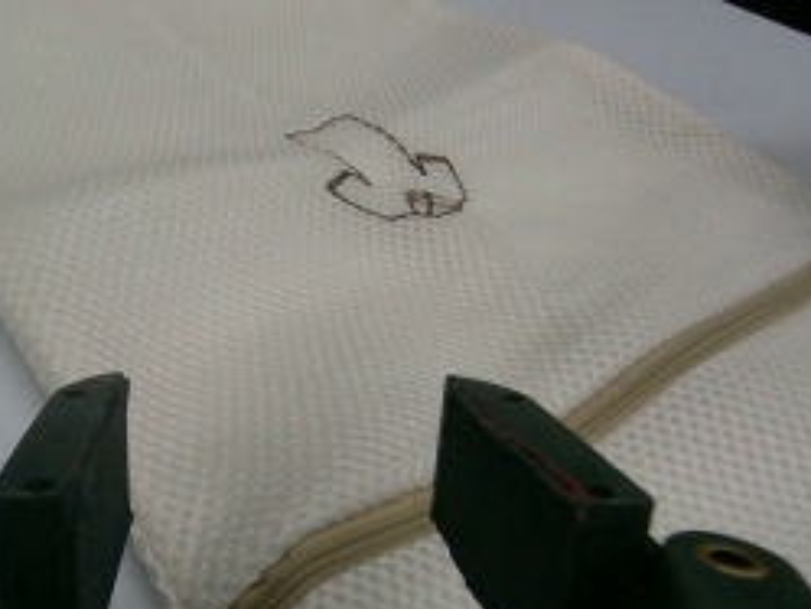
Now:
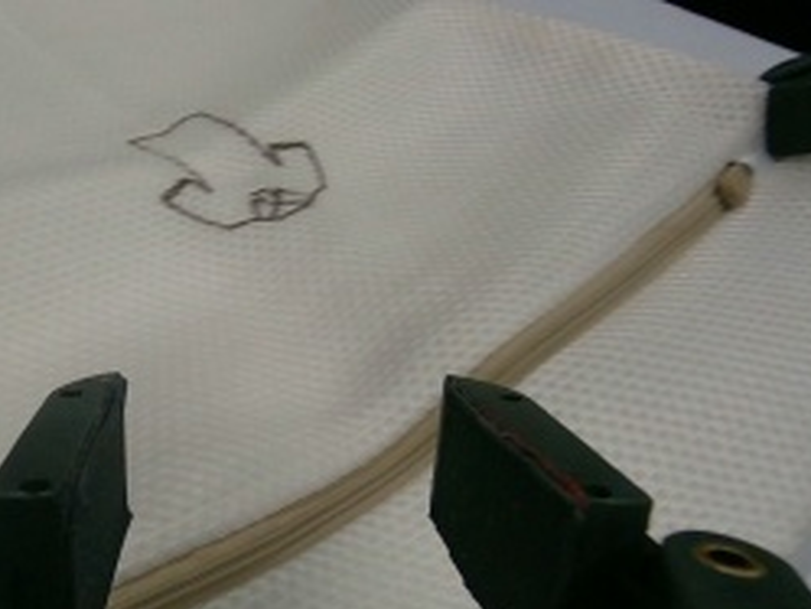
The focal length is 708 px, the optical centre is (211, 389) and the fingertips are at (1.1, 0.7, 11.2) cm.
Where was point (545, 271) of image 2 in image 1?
[682, 296]
